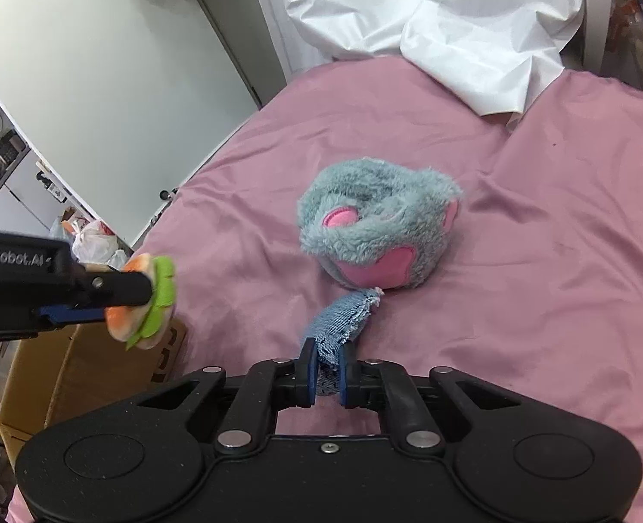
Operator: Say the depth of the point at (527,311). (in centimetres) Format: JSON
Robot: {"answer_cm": 14.8}
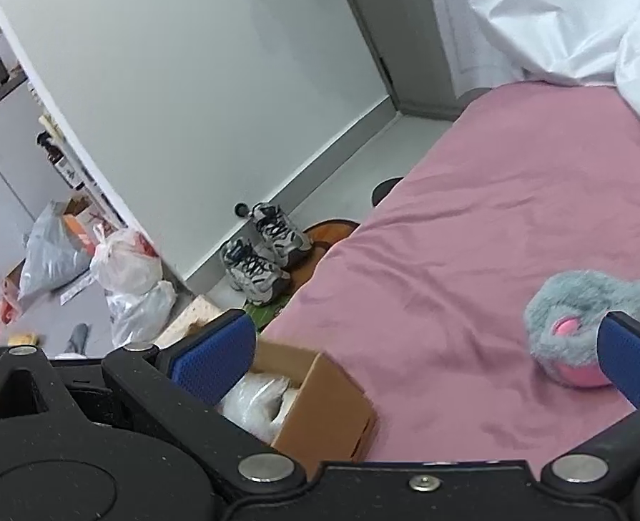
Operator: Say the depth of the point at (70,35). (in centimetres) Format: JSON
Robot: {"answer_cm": 111.1}
